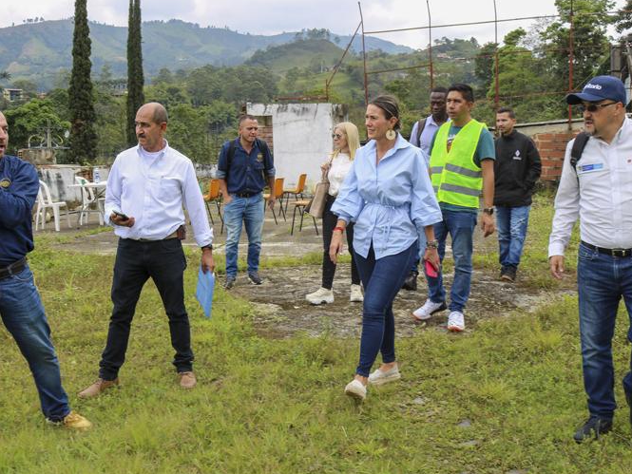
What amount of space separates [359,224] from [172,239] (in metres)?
1.22

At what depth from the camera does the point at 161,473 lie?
3.20 m

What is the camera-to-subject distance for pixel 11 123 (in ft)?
136

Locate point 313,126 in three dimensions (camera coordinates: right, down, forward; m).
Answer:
(-0.08, -2.97, 18.15)

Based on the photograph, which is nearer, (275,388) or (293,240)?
(275,388)

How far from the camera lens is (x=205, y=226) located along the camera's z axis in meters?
4.49

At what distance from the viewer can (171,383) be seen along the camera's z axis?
14.9ft

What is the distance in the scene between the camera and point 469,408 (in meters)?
3.99

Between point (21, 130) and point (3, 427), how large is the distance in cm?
4084

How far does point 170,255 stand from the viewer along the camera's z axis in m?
4.33

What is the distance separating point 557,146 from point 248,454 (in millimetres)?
13195

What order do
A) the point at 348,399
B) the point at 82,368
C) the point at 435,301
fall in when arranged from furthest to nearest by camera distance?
the point at 435,301, the point at 82,368, the point at 348,399

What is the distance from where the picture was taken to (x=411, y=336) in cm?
545

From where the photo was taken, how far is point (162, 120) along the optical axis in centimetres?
428

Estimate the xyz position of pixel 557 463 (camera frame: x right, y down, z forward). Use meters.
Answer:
(1.17, 1.10, 3.27)

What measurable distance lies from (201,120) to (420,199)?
40.3 meters

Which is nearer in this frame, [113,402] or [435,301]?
[113,402]

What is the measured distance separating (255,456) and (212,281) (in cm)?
170

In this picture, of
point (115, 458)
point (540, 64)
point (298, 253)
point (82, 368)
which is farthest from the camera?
point (540, 64)

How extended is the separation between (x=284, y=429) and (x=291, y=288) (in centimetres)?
363

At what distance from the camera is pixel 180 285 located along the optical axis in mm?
4411

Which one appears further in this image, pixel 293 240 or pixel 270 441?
pixel 293 240

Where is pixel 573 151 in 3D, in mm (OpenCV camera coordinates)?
(1327, -440, 3498)
